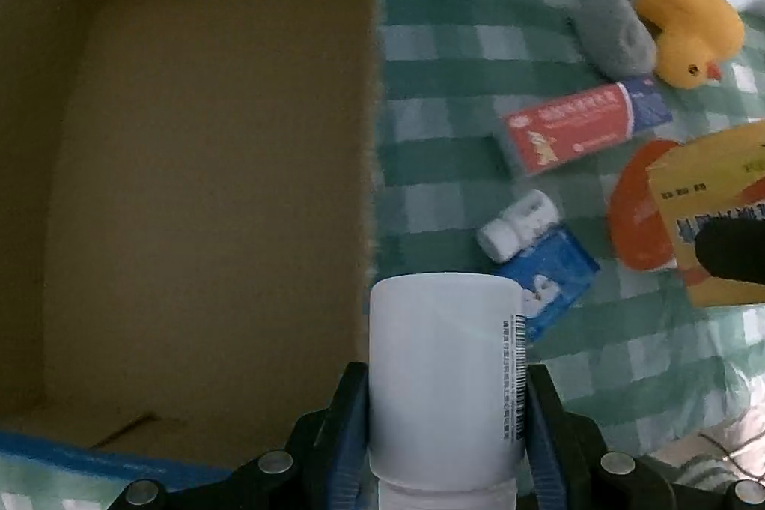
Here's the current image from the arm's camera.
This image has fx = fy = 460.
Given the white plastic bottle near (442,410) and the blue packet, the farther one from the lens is the blue packet.
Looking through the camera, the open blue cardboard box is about 23.3 centimeters away.
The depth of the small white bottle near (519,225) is 26.1 centimeters.
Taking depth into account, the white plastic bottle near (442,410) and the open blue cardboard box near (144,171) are 24.2 centimeters apart.
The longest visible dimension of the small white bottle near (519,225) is 5.0 centimeters.
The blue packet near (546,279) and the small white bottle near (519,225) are 3.7 centimeters apart.
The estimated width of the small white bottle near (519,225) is 2.6 centimeters.
